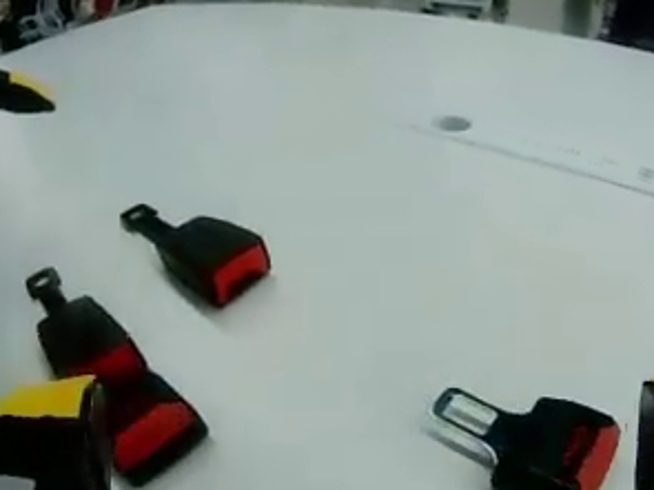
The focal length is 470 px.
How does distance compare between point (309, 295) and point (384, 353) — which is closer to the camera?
point (384, 353)

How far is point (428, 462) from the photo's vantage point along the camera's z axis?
8.11 inches

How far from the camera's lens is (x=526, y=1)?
2224 mm

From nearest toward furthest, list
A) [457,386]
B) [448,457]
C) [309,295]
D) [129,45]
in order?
1. [448,457]
2. [457,386]
3. [309,295]
4. [129,45]

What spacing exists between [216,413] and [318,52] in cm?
75.1

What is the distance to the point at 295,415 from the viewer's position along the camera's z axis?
0.235 meters

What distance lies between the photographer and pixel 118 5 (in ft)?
13.182

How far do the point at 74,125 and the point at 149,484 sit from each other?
0.602 meters

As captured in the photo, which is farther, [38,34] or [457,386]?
[38,34]

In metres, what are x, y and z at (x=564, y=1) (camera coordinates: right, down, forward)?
(1.311, -1.322, 2.098)

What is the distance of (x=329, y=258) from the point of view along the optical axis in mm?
343

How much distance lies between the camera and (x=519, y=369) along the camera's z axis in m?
0.244

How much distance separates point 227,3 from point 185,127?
1.109m

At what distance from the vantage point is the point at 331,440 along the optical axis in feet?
0.727

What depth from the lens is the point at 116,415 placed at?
0.203 m

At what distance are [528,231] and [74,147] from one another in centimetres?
55.5

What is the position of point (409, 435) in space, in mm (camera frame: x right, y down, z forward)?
(39, 97, 220)

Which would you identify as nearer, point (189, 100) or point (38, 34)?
point (189, 100)

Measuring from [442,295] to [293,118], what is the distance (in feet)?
1.154

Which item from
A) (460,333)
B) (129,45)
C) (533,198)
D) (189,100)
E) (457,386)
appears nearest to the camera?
(457,386)

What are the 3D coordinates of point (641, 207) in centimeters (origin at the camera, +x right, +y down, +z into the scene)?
(28.7, -2.7, 35.9)

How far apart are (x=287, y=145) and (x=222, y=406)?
1.098 feet

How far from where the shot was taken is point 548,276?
0.304 m
